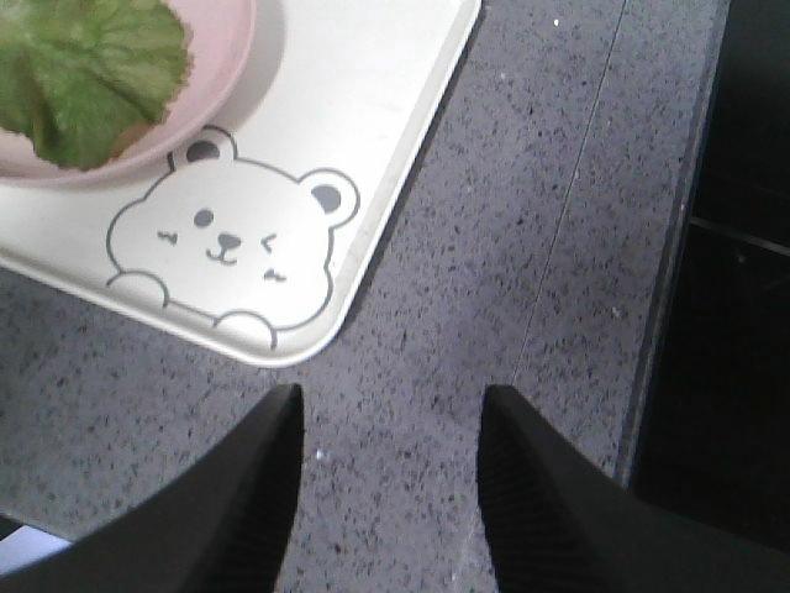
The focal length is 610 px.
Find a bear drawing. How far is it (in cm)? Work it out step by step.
Pixel: (231, 235)
Edges: (140, 199), (328, 268)
Size in the image = sqrt((328 - 140)**2 + (268 - 199)**2) = 200 px
True size ~ 10.0 cm
Distance = focal length * true size / size in the image = 610 * 10.0 / 200 = 30.5 cm
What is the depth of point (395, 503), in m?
0.26
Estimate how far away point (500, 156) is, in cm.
32.4
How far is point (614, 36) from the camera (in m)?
0.36
